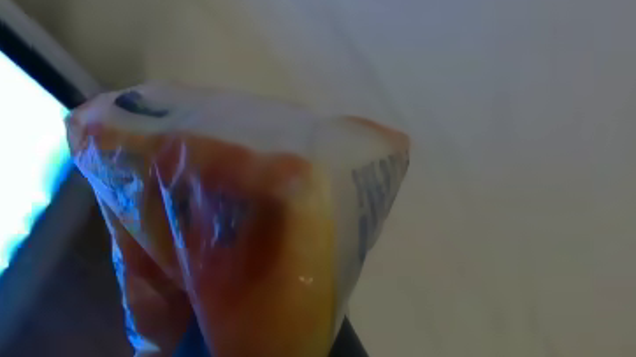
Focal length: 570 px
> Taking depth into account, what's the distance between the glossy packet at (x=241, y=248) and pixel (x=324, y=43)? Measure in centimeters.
Estimated: 12.3 cm.
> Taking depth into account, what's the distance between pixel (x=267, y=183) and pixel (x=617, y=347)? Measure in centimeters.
Estimated: 25.7 cm.
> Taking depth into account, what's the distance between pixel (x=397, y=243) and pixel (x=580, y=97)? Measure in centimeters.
Estimated: 9.0 cm.
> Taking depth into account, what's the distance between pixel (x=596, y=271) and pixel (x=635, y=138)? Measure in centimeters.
Estimated: 6.5 cm.
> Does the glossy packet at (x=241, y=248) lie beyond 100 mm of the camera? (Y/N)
N
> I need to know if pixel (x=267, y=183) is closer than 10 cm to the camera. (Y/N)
Y
